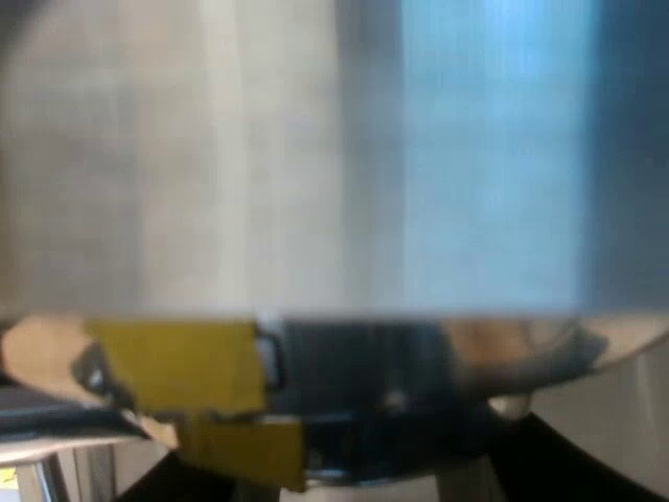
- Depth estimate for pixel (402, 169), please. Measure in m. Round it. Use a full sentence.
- Relative to the camera, pixel (402, 169) sits at a depth of 0.11 m.
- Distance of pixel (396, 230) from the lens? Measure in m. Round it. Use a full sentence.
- In camera coordinates, pixel (396, 230) has a depth of 0.11 m.
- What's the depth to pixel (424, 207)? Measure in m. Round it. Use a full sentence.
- The depth of pixel (424, 207) is 0.11 m.
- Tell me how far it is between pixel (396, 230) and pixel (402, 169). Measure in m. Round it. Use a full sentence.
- The direct distance between pixel (396, 230) and pixel (402, 169) works out to 0.01 m.
